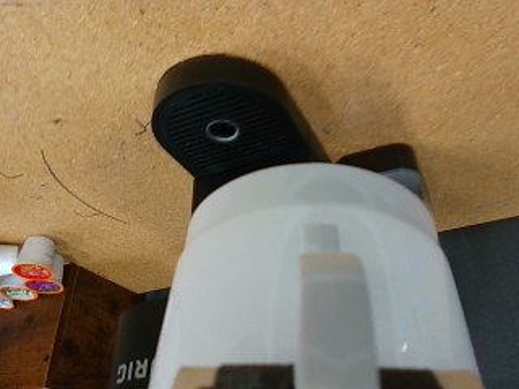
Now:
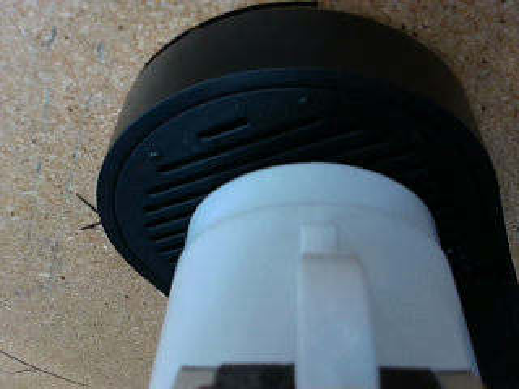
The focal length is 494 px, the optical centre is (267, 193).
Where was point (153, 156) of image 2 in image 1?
[172, 105]
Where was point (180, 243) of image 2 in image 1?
[181, 137]
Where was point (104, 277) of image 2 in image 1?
[143, 157]
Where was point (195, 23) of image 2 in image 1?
[182, 60]
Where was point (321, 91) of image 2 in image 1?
[225, 86]
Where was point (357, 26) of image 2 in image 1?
[238, 62]
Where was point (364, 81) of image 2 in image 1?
[237, 84]
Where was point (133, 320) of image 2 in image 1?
[157, 180]
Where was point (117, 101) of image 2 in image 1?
[155, 83]
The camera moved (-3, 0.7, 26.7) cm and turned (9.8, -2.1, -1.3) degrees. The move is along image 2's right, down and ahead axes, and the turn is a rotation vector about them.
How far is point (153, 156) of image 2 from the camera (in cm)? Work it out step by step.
Match in image 1: (172, 105)
Lens distortion: small
With the camera's turn undone = (172, 105) rotated by (-9.8, 2.1, 1.3) degrees = (193, 189)
Disparity in x = 193 - 153 = 40 px
Pixels from centre = 193 - 267 = -74 px
Depth = (focal length * move right - pixels from centre * move ahead) / disparity = (494 * (-3) - (-74) * 26.7) / 40 = (-1482 - (-1975.8)) / 40 = 493.8 / 40 = 12.3 cm
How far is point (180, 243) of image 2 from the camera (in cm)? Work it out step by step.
Match in image 1: (181, 137)
Lens distortion: small
With the camera's turn undone = (181, 137) rotated by (-9.8, 2.1, 1.3) degrees = (200, 220)
Disparity in y = 220 - 243 = -23 px
Pixels from centre = 220 - 193 = 27 px
Depth = (focal length * move down - pixels from centre * move ahead) / disparity = (494 * 0.7 - 27 * 26.7) / (-23) = (345.8 - 720.9) / (-23) = -375.1 / (-23) = 16.3 cm
